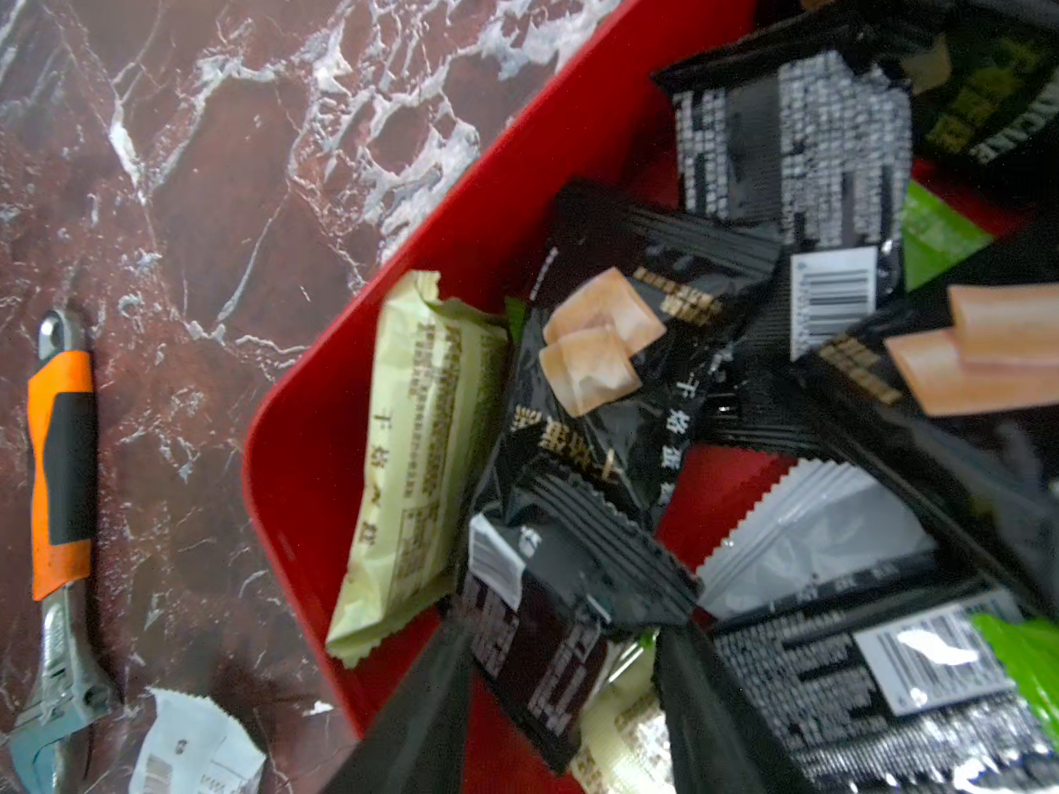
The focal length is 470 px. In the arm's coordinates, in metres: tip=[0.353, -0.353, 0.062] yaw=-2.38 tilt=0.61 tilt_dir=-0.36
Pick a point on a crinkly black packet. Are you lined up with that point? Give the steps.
Crinkly black packet: pixel (548, 594)
Where the gripper would land if it went straight down: (566, 634)
Error right in the picture ≈ -0.002 m
Error up in the picture ≈ 0.008 m
Picture right, in the arm's axes = (cos(yaw), sin(yaw)) = (cos(-2.38), sin(-2.38)) = (-0.724, -0.690)
Picture up, in the arm's axes = (-sin(yaw), cos(yaw)) = (0.690, -0.724)
Move = error right · picture right + error up · picture up = -0.002 · (-0.724, -0.690) + 0.008 · (0.690, -0.724) = (0.007, -0.004) m
Goal = tip + move = (0.353, -0.353) + (0.007, -0.004) = (0.360, -0.357) m
Length of the move = √(0.007² + (-0.004)²) = 0.008 m
Lined up (within 0.02 m)? 0.008 < 0.02, so yes
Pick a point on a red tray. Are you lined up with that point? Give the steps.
Red tray: pixel (534, 158)
Where the gripper would land if it went straight down: (566, 634)
Error right in the picture ≈ -0.004 m
Error up in the picture ≈ 0.091 m
Picture right, in the arm's axes = (cos(yaw), sin(yaw)) = (cos(-2.38), sin(-2.38)) = (-0.724, -0.690)
Picture up, in the arm's axes = (-sin(yaw), cos(yaw)) = (0.690, -0.724)
Move = error right · picture right + error up · picture up = -0.004 · (-0.724, -0.690) + 0.091 · (0.690, -0.724) = (0.066, -0.063) m
Goal = tip + move = (0.353, -0.353) + (0.066, -0.063) = (0.419, -0.416) m
Length of the move = √(0.066² + (-0.063)²) = 0.091 m
Lined up (within 0.02 m)? 0.091 ≥ 0.02, so no
